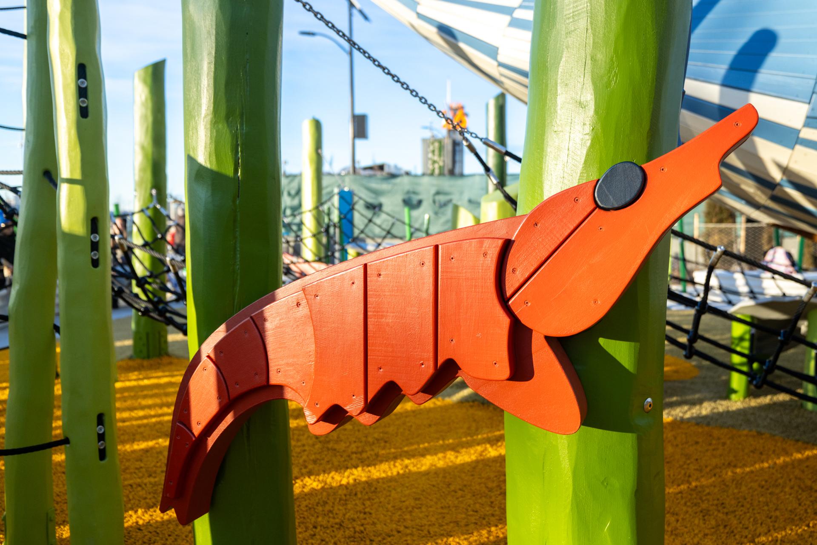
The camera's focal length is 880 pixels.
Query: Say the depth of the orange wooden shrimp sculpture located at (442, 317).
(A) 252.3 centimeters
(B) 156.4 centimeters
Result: (B) 156.4 centimeters
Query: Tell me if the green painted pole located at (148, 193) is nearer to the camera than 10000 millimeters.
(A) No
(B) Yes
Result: (B) Yes
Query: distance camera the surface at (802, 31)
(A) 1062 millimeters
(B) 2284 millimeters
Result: (B) 2284 millimeters
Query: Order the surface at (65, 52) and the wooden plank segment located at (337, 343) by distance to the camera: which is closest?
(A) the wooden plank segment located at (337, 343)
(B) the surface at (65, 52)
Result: (A) the wooden plank segment located at (337, 343)
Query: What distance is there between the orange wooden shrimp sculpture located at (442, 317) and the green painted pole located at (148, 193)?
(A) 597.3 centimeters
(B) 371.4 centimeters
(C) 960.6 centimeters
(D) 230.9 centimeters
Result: (B) 371.4 centimeters
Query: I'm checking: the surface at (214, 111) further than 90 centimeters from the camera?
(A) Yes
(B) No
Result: (A) Yes
